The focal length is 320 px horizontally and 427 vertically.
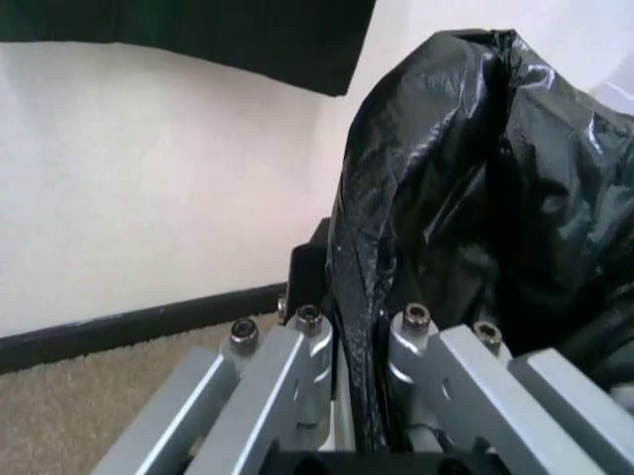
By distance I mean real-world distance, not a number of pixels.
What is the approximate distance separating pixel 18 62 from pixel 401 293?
33.9cm

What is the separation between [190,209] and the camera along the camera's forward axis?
41.4 cm

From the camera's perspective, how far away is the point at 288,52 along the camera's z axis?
311 millimetres

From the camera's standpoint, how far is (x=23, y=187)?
312 millimetres

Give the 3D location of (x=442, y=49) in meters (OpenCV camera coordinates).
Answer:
(0.053, -0.059, 0.133)

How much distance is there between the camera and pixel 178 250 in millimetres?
442

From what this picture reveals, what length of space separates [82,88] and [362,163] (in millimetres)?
301

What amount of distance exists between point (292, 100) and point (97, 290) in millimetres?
315

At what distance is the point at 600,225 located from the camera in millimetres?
132

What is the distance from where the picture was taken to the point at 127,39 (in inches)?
10.61

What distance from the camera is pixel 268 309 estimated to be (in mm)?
594

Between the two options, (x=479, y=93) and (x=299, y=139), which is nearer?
(x=479, y=93)

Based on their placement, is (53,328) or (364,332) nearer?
(364,332)

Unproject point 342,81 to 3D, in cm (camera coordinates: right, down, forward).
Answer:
(2.8, -12.5, 33.8)

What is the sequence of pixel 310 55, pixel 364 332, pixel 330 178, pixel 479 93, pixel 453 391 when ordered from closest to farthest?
pixel 453 391, pixel 364 332, pixel 479 93, pixel 310 55, pixel 330 178

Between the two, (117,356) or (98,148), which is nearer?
(98,148)

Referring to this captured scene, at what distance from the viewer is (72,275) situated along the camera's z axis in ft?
1.277

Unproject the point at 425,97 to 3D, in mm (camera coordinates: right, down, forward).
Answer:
(42, -41, 124)

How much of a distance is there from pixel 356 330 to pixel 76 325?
48.0 cm

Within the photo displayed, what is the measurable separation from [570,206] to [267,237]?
414 mm

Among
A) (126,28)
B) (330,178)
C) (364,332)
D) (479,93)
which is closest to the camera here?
(364,332)

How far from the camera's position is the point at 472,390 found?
0.217 feet

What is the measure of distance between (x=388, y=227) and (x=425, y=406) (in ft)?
0.140
